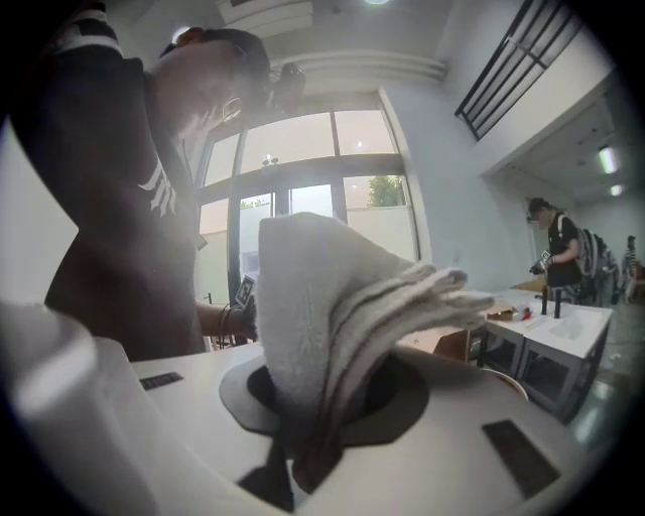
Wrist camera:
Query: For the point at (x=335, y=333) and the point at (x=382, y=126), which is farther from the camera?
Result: The point at (x=382, y=126).
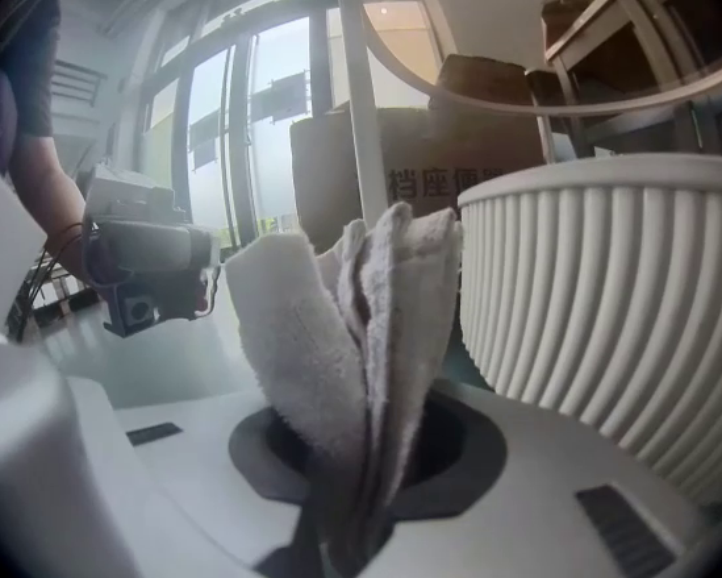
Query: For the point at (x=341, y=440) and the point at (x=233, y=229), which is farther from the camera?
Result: The point at (x=233, y=229).
